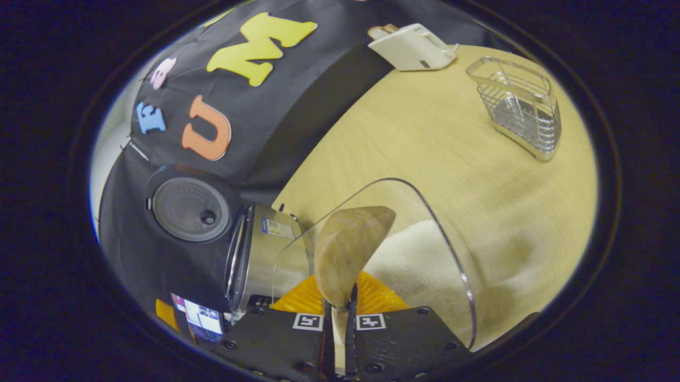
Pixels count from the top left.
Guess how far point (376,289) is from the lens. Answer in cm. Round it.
10 centimeters
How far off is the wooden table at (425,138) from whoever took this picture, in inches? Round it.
11 inches
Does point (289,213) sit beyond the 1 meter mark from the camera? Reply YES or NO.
NO
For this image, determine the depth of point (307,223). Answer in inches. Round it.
19 inches
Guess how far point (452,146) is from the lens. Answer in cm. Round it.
23 centimeters
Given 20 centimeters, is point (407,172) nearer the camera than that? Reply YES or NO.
NO
